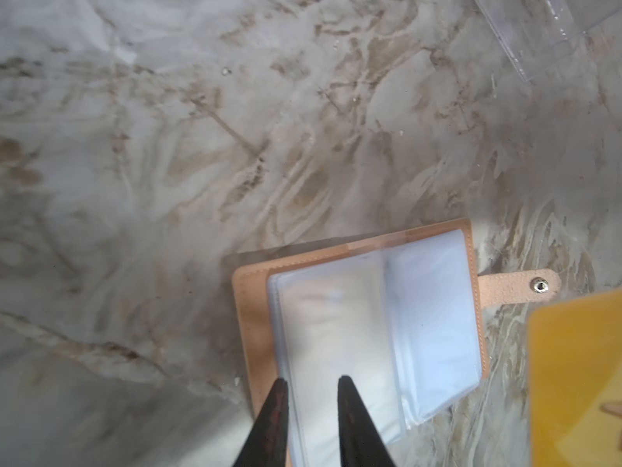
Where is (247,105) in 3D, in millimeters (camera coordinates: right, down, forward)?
(-28, -53, 118)

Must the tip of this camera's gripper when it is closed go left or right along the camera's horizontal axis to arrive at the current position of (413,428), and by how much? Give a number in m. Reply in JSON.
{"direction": "right", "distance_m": 0.060}

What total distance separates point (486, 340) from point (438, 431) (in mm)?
69

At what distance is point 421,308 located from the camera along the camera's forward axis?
0.153 metres

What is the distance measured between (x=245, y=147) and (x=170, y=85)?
3.5 centimetres

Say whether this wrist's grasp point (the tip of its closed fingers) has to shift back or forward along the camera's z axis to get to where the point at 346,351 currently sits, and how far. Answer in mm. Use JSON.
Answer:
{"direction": "forward", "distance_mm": 37}

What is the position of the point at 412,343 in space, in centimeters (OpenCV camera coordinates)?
(5.8, 5.9, 14.8)

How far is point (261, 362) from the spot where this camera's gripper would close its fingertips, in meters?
0.029

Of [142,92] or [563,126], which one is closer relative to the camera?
[142,92]

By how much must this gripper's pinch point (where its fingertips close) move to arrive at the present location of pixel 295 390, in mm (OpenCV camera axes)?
(-8, 14, 25)

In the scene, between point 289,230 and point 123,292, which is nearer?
point 123,292

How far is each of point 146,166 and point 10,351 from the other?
0.069m

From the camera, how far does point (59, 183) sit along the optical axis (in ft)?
0.292

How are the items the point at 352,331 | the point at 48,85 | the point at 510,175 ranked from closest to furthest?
the point at 48,85 → the point at 352,331 → the point at 510,175

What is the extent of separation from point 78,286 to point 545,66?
0.358 m

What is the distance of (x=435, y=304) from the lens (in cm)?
15.6

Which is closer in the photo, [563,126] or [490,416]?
[490,416]

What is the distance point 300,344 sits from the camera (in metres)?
0.121

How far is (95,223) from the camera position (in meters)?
0.092

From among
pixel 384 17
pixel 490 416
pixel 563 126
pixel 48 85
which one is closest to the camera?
pixel 48 85

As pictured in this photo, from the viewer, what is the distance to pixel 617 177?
0.989 ft

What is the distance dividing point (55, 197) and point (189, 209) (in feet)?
0.132

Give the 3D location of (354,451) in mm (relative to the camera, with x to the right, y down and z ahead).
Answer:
(11, 50, 63)

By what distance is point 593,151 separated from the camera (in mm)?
275

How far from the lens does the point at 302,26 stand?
0.132m

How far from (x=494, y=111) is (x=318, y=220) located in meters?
0.174

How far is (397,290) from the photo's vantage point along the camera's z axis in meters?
0.147
